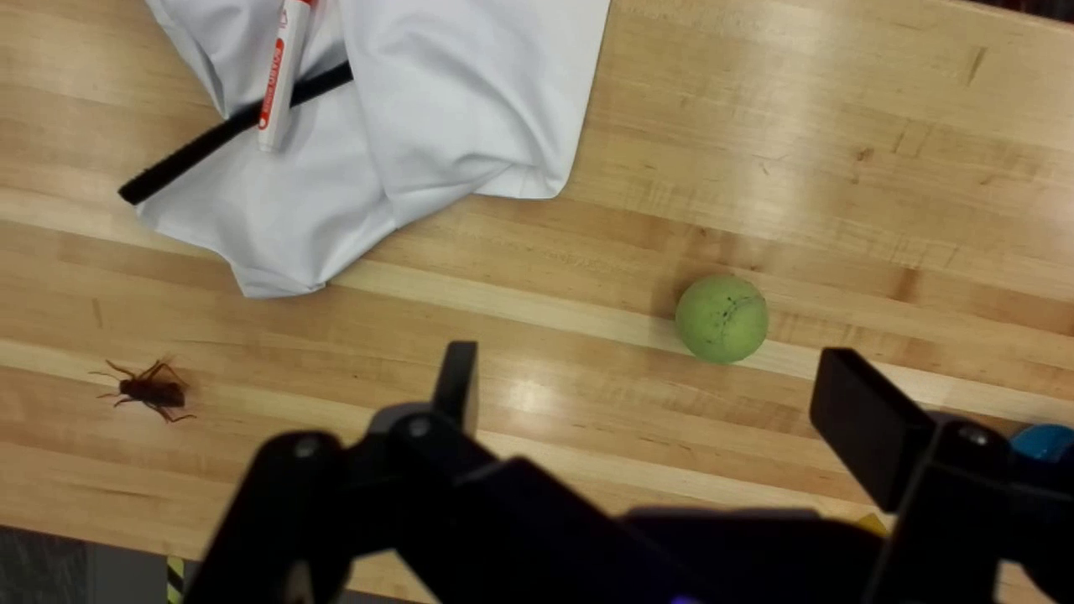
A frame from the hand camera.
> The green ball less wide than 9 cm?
yep
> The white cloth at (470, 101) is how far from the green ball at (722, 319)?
Approximately 22.6 cm.
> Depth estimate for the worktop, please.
45.6 cm from the camera.
